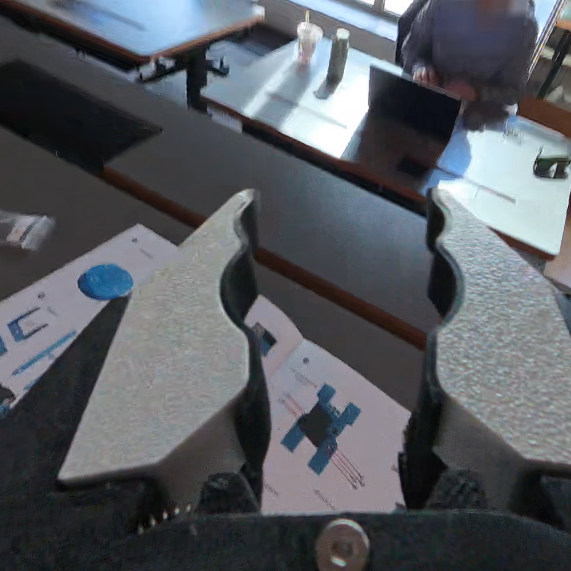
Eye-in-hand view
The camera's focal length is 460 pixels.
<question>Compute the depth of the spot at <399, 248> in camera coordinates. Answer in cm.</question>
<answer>Approx. 48.9 centimetres</answer>
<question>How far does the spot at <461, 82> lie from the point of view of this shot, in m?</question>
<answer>Approx. 1.761 metres</answer>
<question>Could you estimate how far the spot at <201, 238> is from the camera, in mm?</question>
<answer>Approx. 113 millimetres</answer>
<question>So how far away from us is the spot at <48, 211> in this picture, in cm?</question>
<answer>Approx. 47.3 centimetres</answer>
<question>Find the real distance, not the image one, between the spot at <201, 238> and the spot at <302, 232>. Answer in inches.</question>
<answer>Approx. 15.0 inches</answer>
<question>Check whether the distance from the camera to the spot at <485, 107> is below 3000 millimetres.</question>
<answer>Yes</answer>
